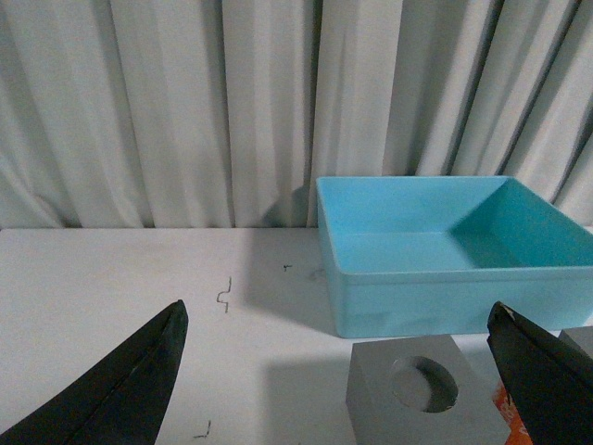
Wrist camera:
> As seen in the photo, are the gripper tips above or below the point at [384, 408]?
In the photo, the gripper tips are above the point at [384, 408].
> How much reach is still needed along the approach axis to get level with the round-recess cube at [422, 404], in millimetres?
That'd be 99mm.
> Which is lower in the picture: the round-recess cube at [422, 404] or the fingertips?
The round-recess cube at [422, 404] is lower in the picture.
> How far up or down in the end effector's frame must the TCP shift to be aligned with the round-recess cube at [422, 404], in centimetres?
The gripper should go 18.9cm down.
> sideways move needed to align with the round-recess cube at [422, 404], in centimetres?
Probably 8.8cm right.
